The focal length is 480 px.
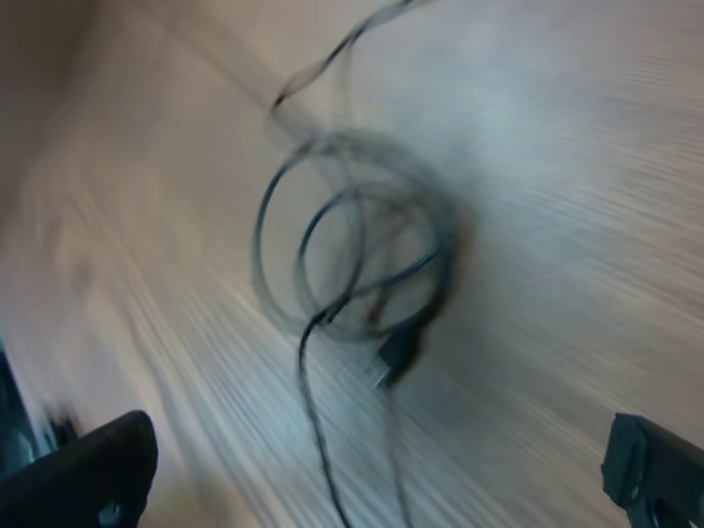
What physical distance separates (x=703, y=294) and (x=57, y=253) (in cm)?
59.7

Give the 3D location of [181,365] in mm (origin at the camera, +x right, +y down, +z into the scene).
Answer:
(-126, 76, 365)

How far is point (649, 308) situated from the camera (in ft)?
0.592

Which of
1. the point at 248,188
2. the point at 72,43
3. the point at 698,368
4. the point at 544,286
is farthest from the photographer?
the point at 72,43

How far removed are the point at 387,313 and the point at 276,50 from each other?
0.241 metres

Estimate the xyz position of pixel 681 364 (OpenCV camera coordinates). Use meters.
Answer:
(0.125, 0.038, 0.170)

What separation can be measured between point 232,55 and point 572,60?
29.6 cm

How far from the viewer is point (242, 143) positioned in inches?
14.85

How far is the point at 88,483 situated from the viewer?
77 mm

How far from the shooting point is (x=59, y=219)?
1.867 feet

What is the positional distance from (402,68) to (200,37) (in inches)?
10.24

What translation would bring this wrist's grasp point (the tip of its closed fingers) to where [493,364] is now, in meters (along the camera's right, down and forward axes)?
(0.059, 0.012, 0.121)

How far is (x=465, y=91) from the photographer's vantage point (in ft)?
0.846

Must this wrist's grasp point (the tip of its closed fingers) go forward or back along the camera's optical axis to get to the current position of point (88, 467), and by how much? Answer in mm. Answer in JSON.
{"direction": "back", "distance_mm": 18}

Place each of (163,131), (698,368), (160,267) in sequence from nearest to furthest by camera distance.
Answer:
(698,368)
(160,267)
(163,131)

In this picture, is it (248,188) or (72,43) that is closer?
(248,188)

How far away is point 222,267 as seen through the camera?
0.359 meters

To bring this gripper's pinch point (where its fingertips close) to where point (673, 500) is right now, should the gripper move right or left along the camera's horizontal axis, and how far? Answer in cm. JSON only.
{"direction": "right", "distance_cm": 4.4}

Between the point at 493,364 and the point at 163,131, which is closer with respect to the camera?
the point at 493,364

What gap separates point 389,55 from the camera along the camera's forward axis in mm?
301

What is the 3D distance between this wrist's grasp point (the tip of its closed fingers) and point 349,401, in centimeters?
17.2

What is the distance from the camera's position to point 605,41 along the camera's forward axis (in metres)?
0.215

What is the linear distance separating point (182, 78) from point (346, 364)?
1.118 feet

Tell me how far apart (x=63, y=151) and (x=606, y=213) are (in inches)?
24.81

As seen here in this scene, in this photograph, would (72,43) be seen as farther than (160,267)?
Yes

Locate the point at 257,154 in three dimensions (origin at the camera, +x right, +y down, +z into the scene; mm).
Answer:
(-70, -82, 362)

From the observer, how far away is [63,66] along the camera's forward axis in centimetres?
67.9
